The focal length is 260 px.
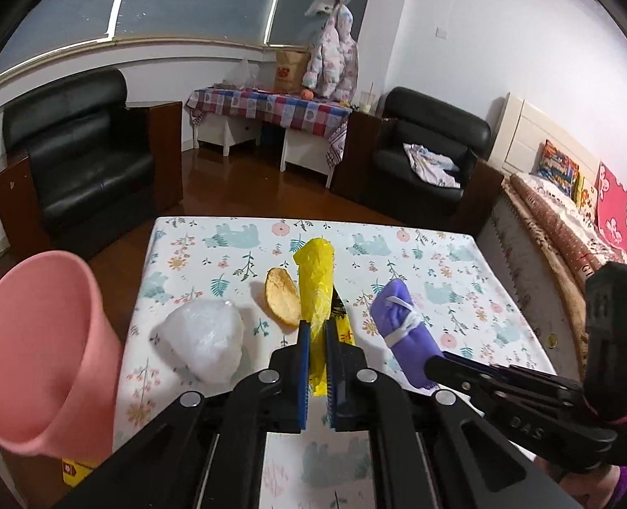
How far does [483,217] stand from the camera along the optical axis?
3.851ft

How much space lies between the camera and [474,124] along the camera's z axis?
137.4 cm

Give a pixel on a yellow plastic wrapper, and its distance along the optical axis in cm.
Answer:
(315,277), 14.4 cm

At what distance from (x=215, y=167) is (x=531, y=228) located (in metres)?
1.849

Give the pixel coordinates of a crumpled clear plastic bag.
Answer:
(204, 344)

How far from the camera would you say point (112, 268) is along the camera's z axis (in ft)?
2.591

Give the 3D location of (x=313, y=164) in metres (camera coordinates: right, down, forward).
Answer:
(-0.002, -0.590, 1.611)

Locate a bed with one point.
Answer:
(564,228)

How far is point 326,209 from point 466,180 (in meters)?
0.812

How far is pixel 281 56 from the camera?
1.454 m

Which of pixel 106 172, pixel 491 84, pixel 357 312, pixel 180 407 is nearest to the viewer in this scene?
pixel 180 407

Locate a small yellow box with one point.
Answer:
(74, 470)

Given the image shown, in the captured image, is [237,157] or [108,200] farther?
[237,157]

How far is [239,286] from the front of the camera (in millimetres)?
255

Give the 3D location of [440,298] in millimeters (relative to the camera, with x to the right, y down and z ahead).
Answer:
(165, 56, 298)

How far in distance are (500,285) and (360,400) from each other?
39.7 cm

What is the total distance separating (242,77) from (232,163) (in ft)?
2.298

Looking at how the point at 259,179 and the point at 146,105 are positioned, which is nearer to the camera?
the point at 146,105

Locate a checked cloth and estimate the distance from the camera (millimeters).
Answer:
(270, 108), 1440 millimeters

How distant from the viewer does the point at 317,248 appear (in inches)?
6.34

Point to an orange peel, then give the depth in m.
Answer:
(280, 297), 0.243 m

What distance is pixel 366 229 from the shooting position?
1.205 feet

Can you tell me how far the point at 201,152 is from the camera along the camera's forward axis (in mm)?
1848
